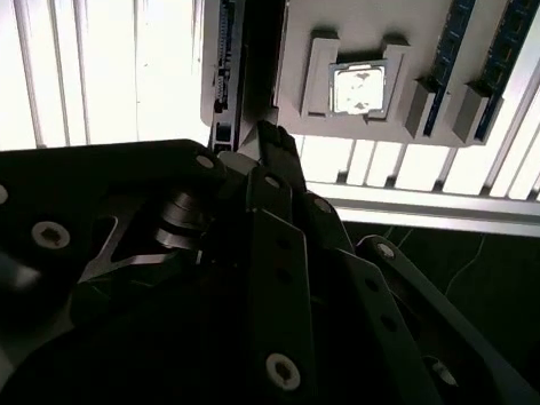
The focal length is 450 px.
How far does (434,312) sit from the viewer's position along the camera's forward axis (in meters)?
0.109

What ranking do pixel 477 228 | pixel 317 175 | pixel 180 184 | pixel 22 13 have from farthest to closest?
pixel 477 228, pixel 317 175, pixel 22 13, pixel 180 184

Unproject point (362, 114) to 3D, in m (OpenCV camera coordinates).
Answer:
(0.065, -0.062, 0.324)

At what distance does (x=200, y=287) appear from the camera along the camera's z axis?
0.275 ft

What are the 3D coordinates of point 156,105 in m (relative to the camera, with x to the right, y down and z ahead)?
(-0.084, -0.071, 0.325)

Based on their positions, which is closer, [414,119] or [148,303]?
[148,303]

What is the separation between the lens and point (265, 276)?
0.083 metres

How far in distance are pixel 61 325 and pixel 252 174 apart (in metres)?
0.062

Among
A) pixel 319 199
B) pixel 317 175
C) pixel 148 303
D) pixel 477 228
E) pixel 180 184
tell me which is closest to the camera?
pixel 148 303

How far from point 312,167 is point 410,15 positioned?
12.9 cm

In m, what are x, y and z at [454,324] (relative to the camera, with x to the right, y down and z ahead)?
(0.041, 0.027, 0.105)

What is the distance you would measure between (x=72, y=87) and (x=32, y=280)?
0.935ft

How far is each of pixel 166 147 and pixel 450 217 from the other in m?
0.333

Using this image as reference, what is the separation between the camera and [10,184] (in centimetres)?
7.5

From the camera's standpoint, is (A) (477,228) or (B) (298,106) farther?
(A) (477,228)

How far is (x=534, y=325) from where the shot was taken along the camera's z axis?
157.6 cm

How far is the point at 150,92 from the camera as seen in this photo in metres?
0.319

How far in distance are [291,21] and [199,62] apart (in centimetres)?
6.8

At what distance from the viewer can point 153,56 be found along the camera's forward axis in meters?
0.304

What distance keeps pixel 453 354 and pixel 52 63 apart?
307mm

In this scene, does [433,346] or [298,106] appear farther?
[298,106]

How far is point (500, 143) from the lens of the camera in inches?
14.06

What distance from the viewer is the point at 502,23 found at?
29.2cm
